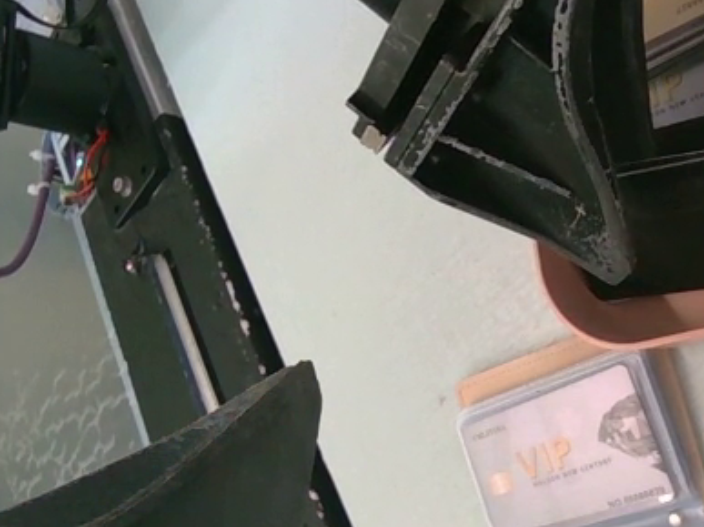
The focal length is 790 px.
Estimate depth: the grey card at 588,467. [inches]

The depth is 11.6 inches.

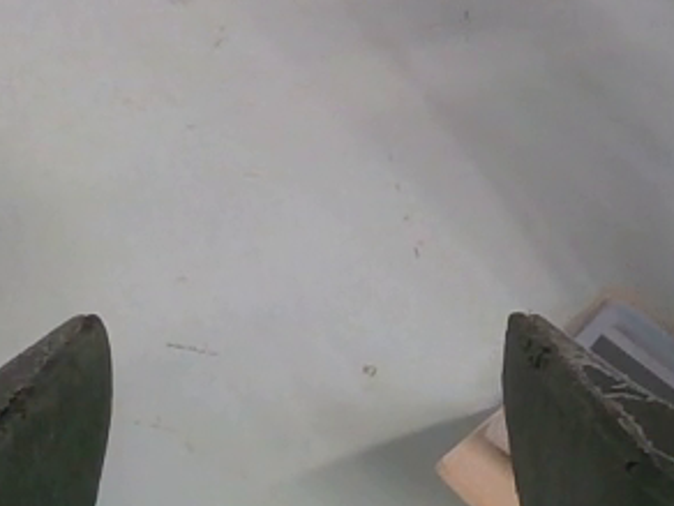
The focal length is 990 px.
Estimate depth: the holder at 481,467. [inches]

The depth is 10.7 inches.

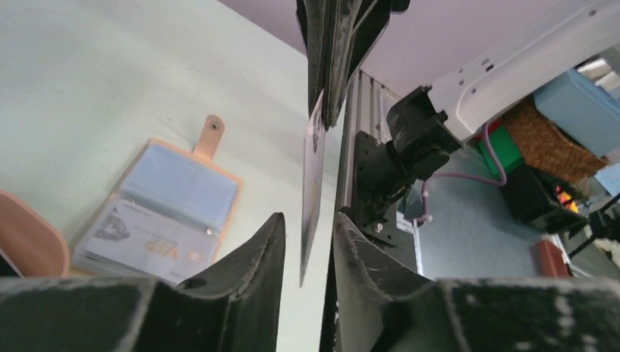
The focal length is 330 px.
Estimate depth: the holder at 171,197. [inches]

The depth is 11.8 inches.

